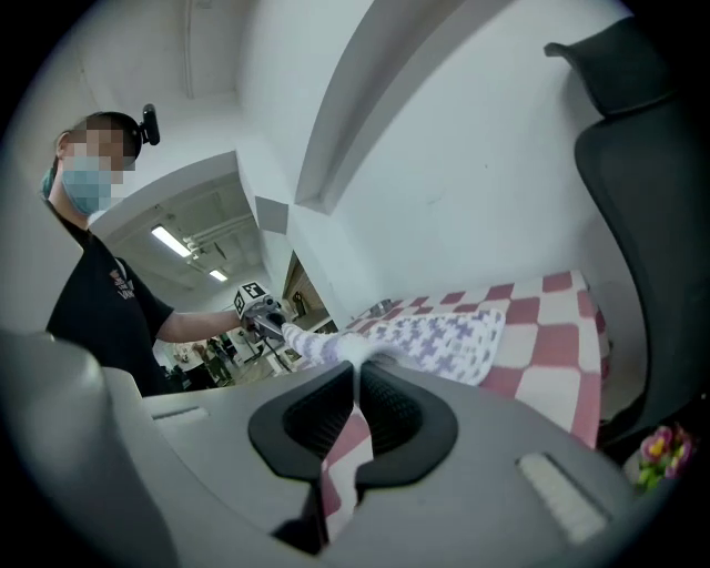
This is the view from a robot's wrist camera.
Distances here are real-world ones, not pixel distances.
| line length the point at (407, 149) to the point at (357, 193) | 300 mm |
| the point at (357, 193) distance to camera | 683 mm |
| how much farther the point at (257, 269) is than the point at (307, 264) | 3925 mm |
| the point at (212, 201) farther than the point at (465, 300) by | 1771 mm |
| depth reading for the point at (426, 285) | 625 mm |
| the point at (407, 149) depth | 425 mm |
